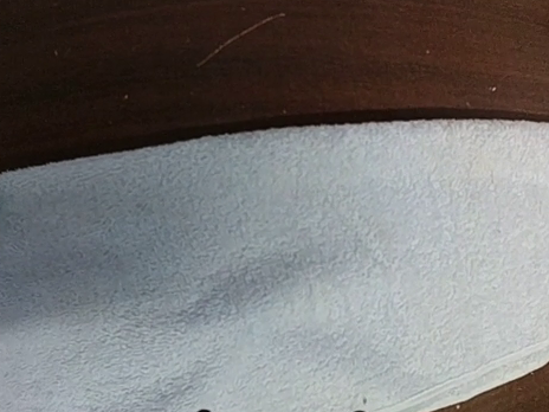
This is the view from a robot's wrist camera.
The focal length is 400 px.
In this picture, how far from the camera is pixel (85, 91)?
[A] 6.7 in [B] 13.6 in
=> A
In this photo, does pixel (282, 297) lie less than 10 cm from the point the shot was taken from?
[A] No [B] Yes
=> A
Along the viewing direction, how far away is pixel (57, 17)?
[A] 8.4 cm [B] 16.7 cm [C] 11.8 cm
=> B
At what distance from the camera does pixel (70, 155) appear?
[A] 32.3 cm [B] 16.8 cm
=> B
